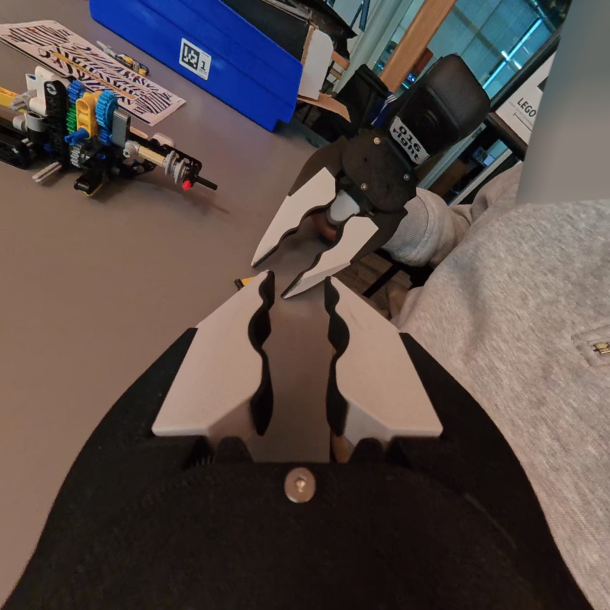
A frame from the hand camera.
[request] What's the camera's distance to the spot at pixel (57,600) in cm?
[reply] 4 centimeters
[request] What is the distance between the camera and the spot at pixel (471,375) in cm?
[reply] 19 centimeters
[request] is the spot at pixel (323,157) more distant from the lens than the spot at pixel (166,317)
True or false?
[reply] true
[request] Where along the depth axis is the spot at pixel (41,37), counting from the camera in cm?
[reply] 27 centimeters
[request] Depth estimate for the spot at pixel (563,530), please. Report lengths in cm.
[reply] 13 centimeters
